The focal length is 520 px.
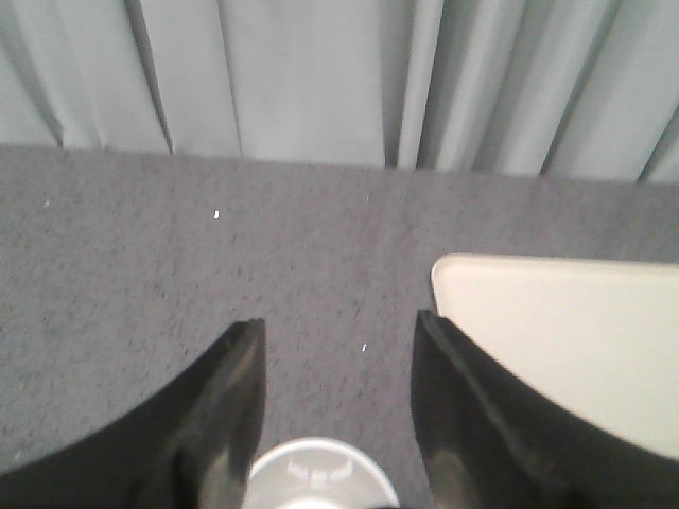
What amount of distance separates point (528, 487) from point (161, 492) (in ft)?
0.147

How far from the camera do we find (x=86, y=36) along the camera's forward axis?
56.8cm

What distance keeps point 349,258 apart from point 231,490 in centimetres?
47.1

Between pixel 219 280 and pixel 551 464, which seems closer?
pixel 551 464

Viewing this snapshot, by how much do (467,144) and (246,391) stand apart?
2.109 feet

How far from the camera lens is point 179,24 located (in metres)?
0.560

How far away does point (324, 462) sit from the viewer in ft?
1.069

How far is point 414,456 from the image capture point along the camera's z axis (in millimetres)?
403

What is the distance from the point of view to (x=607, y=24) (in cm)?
61.2

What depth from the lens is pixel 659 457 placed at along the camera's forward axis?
0.211ft

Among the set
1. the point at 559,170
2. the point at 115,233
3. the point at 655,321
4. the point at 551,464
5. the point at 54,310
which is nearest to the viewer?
the point at 551,464

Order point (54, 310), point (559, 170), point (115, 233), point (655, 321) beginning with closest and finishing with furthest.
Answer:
point (54, 310), point (655, 321), point (115, 233), point (559, 170)

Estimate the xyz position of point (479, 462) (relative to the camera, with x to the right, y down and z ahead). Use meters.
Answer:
(0.021, 0.036, 0.081)

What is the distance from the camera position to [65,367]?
439mm

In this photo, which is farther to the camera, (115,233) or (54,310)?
(115,233)

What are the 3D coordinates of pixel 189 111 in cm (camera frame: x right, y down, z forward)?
(-18.4, -14.5, 63.7)

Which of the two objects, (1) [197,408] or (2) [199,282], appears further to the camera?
(2) [199,282]

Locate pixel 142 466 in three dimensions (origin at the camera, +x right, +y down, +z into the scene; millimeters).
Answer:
(-24, 28, 63)

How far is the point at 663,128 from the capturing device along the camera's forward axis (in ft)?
2.188

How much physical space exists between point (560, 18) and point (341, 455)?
52.3cm

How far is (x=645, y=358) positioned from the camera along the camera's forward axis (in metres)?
0.482

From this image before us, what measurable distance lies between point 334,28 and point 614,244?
40.2cm

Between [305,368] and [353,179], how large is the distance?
28.7cm
